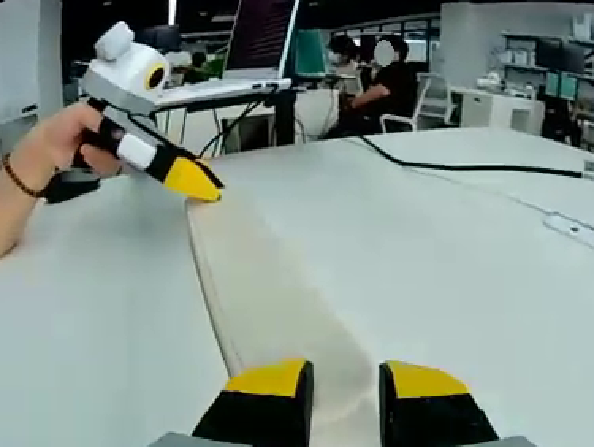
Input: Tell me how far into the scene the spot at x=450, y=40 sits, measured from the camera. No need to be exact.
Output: 448cm.
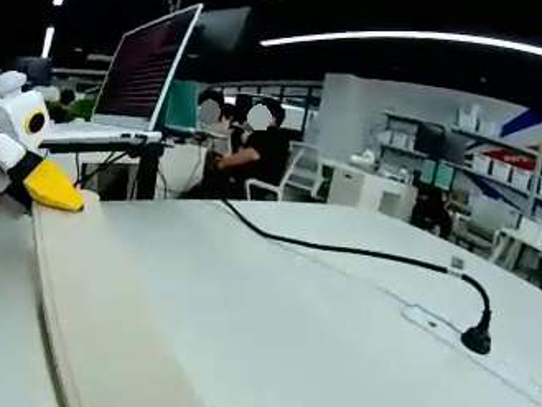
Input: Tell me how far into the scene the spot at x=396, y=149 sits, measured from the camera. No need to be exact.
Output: 493cm.
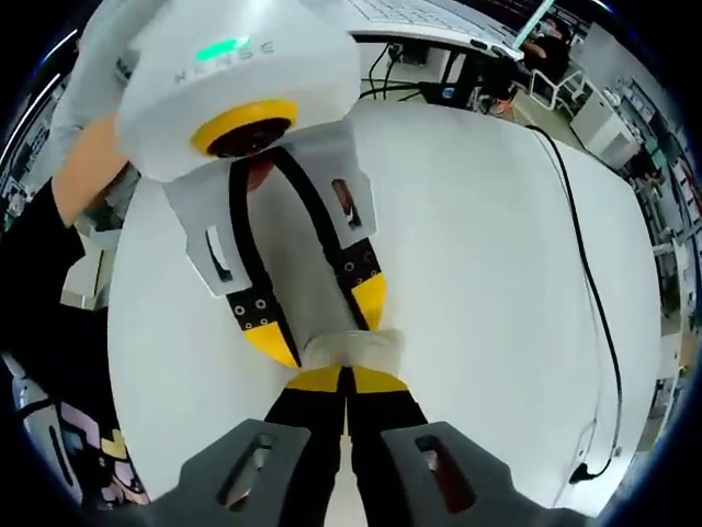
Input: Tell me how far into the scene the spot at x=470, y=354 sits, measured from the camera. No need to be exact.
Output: 15cm.
